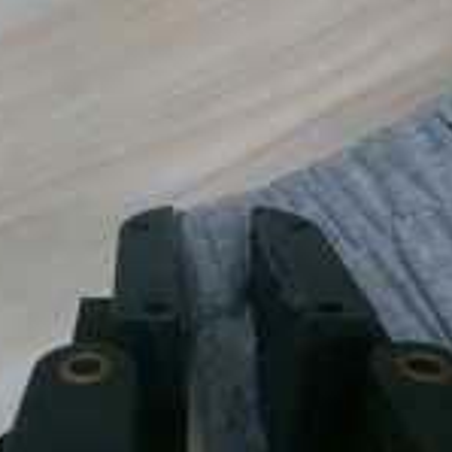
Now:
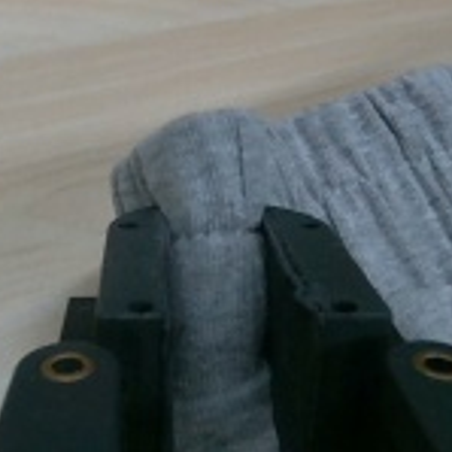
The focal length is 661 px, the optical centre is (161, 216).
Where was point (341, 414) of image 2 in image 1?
on the gripper
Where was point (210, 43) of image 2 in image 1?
out of view
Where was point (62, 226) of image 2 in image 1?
out of view
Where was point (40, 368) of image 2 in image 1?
on the gripper
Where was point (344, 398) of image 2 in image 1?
on the gripper
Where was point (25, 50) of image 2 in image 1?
out of view
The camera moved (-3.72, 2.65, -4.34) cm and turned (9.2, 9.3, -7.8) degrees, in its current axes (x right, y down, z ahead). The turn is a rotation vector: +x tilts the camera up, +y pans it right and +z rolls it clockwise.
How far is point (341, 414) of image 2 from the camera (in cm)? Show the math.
Same point in image 1: it moves with the camera, so can't triangulate
Depth ≈ 7.8 cm
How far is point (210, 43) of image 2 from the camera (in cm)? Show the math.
Same point in image 1: out of view, so can't triangulate
Depth ≈ 21.5 cm
